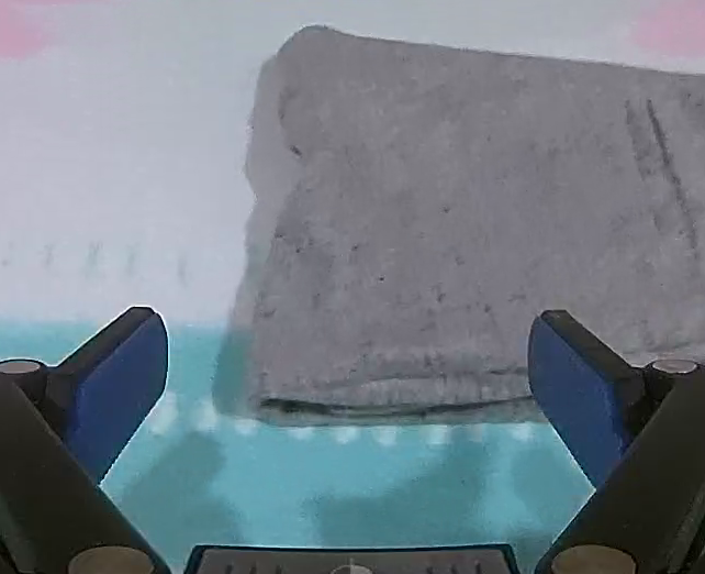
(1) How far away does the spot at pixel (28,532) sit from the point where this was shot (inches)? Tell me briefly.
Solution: I'd say 2.8 inches.
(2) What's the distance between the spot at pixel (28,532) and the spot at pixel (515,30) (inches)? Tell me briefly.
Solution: Best guess: 18.1 inches.
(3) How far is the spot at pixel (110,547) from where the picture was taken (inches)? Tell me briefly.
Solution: Around 2.8 inches.
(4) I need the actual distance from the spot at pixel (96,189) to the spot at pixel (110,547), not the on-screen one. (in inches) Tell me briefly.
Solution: Close to 12.8 inches.
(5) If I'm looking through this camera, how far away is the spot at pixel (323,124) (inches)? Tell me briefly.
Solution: Maybe 15.2 inches.
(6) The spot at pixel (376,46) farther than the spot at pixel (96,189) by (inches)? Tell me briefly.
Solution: 2.3 inches more distance.
